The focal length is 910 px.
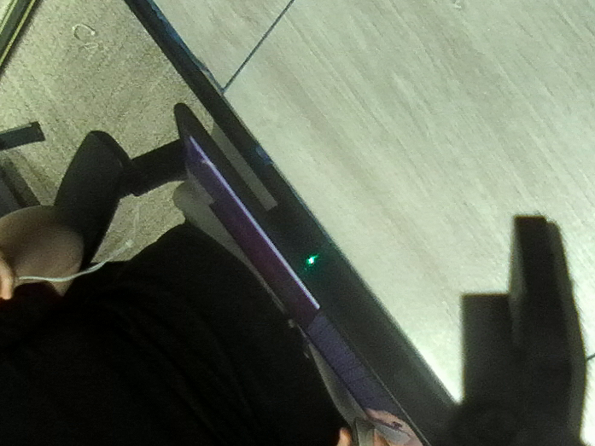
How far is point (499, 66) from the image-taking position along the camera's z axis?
1.774ft

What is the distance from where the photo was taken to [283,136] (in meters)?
0.69

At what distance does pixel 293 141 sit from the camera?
68.1 cm

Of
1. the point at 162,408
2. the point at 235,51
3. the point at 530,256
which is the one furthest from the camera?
the point at 162,408

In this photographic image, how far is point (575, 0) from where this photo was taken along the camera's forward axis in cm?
49.2

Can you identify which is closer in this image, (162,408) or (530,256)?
(530,256)

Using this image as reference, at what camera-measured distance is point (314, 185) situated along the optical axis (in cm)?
68.5

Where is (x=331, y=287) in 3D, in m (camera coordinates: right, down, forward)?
(0.027, 0.050, 0.711)

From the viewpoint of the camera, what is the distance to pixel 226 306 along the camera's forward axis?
0.88m

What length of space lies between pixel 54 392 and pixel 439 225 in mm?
380

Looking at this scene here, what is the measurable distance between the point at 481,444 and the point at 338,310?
60.5cm

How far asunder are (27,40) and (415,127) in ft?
3.84

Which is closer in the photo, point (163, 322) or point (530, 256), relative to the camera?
point (530, 256)

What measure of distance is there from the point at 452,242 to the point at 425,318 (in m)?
0.07

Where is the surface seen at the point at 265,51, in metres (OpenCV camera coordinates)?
(-0.020, -0.120, 0.664)

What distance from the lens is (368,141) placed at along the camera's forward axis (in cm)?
63.3

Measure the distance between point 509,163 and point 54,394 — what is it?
452 millimetres

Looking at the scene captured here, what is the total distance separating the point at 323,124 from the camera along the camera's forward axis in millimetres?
655

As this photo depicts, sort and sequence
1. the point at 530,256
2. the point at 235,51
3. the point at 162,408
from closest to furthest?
the point at 530,256 < the point at 235,51 < the point at 162,408

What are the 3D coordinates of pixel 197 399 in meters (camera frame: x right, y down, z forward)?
(-0.086, 0.158, 0.843)

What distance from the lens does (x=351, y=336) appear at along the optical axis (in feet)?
2.30

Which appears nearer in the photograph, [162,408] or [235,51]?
[235,51]
